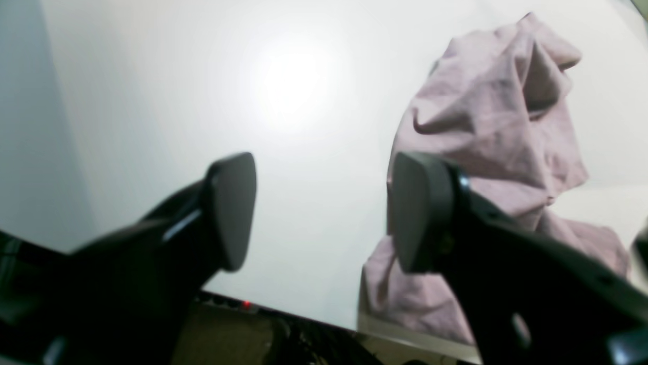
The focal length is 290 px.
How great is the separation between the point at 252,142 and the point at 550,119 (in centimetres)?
35.8

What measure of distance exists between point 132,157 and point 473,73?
1.121 feet

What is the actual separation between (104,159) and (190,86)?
0.272 ft

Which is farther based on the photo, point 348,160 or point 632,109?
point 632,109

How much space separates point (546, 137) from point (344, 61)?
0.863 ft

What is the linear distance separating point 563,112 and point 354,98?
28.6 centimetres

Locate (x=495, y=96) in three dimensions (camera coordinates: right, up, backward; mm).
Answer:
(174, 87, -286)

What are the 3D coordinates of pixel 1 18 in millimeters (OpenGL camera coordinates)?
(-228, 116, -200)

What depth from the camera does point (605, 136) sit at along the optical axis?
37.3 cm

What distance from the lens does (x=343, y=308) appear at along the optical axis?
24.8 cm

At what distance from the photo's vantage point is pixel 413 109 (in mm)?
292

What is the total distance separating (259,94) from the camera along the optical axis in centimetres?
24.7

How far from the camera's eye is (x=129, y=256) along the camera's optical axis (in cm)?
5.8

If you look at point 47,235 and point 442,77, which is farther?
point 442,77

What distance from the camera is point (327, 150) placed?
0.848 feet

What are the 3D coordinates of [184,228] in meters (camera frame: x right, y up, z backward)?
(-0.034, -0.011, -0.070)

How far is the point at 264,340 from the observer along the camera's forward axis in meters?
0.89

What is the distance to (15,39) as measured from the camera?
0.20 meters

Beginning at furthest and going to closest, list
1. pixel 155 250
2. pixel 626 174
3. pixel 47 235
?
pixel 626 174 → pixel 47 235 → pixel 155 250

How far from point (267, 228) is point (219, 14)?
187 millimetres

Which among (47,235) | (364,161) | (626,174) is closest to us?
(47,235)

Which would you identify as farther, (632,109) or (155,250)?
(632,109)

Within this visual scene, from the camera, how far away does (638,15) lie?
1.473 ft
